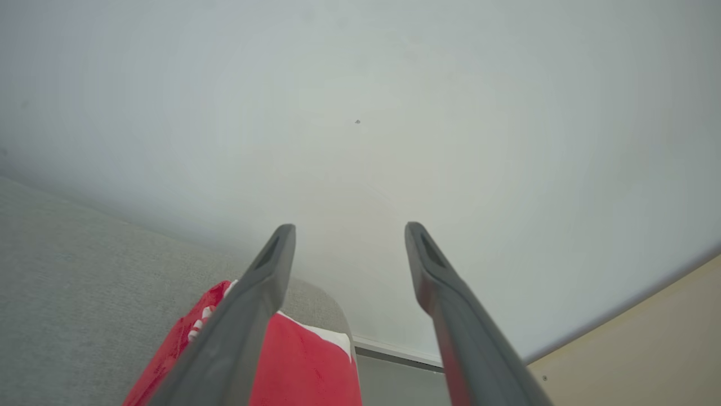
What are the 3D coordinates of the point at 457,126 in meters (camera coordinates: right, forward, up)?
(0.141, 0.402, 0.143)

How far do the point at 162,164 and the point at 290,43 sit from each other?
0.863 feet

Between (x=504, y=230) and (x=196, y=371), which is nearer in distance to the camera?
(x=196, y=371)

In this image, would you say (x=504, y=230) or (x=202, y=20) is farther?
(x=504, y=230)

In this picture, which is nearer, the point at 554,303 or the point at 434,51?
the point at 434,51

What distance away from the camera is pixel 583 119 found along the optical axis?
41.1 cm

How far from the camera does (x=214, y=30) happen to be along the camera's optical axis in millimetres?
315

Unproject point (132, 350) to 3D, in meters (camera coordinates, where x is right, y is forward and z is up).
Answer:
(-0.181, 0.208, -0.100)

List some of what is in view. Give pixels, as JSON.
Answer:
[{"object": "tan floor", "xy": [648, 338]}, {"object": "garment", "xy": [305, 361]}]

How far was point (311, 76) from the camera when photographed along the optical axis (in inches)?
13.94

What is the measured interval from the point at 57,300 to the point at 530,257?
70.7cm

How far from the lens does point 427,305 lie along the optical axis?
0.285 ft

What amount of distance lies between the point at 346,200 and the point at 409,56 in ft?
0.763

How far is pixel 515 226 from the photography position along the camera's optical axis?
20.64 inches

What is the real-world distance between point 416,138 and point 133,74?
0.383 m

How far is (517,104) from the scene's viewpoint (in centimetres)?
38.8

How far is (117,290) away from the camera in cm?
23.0

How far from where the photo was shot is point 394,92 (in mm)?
369
